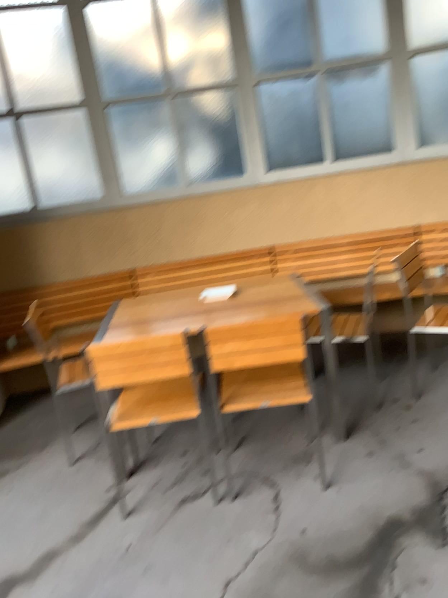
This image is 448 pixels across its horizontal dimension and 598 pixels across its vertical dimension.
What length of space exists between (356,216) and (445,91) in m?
1.09

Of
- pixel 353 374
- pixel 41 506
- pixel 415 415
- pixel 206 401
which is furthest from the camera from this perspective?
pixel 353 374

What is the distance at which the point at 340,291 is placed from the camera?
161 inches

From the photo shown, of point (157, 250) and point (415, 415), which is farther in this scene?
point (157, 250)

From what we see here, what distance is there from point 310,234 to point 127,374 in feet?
7.62

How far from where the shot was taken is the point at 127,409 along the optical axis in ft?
8.82

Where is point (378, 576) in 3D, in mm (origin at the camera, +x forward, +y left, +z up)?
(2048, -552, -993)

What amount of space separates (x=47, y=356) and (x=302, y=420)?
74.9 inches

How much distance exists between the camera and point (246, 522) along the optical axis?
8.09ft

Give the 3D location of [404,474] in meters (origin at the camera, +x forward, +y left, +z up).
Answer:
(2.63, -0.83, -0.81)

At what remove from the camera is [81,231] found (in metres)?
4.26

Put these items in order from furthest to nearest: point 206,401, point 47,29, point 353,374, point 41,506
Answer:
1. point 47,29
2. point 353,374
3. point 41,506
4. point 206,401

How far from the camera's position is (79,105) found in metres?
4.22

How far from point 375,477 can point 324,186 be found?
2368 millimetres

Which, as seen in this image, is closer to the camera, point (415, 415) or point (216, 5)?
point (415, 415)

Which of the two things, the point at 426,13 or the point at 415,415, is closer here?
the point at 415,415

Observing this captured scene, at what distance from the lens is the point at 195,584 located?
2.16 m

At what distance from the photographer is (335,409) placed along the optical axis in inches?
131

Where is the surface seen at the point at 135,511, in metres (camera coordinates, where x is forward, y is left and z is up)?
(2.67, 0.41, -0.99)

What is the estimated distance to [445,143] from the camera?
13.8ft

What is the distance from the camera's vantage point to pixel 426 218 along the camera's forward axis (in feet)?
13.8

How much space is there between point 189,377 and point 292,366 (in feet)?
1.71

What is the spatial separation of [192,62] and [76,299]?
196 cm
